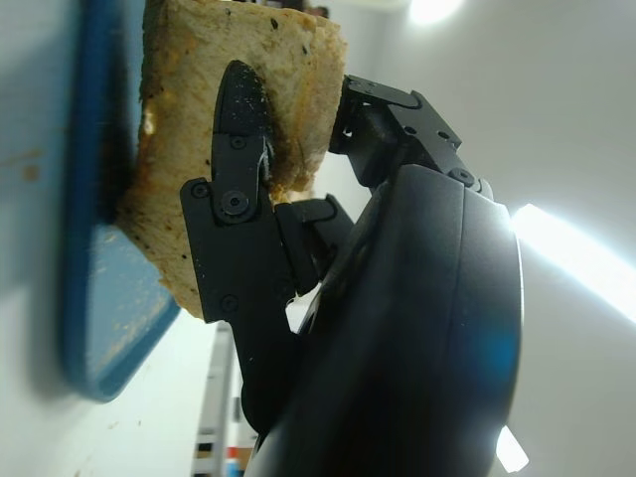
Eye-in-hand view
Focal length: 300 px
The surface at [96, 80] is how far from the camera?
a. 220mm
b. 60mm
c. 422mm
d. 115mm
d. 115mm
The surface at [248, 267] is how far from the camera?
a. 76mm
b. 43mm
a. 76mm
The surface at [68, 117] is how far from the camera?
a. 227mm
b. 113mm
b. 113mm
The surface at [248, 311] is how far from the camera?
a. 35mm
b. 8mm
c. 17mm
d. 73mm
d. 73mm
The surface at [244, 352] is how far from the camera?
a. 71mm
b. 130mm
a. 71mm
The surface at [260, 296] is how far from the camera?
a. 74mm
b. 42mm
a. 74mm
